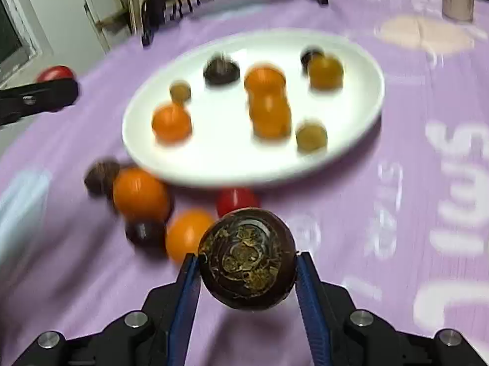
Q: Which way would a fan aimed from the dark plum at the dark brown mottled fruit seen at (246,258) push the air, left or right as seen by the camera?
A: Right
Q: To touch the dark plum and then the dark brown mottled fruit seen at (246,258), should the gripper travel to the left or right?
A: Right
